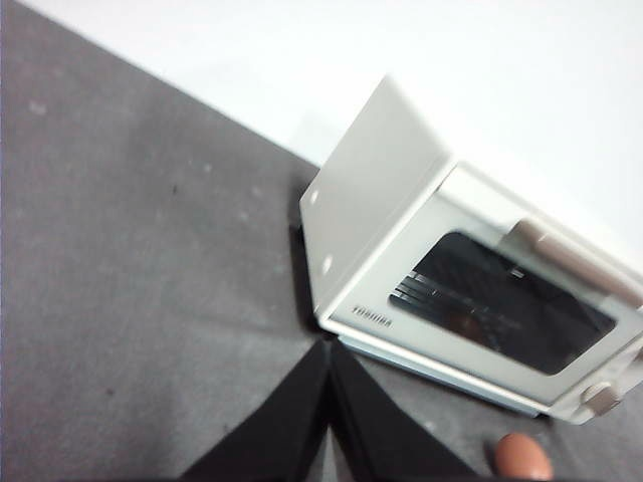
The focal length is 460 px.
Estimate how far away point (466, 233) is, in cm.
34.8
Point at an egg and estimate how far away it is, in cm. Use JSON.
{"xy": [520, 459], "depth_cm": 40.4}
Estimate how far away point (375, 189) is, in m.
0.384
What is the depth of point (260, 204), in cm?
54.8
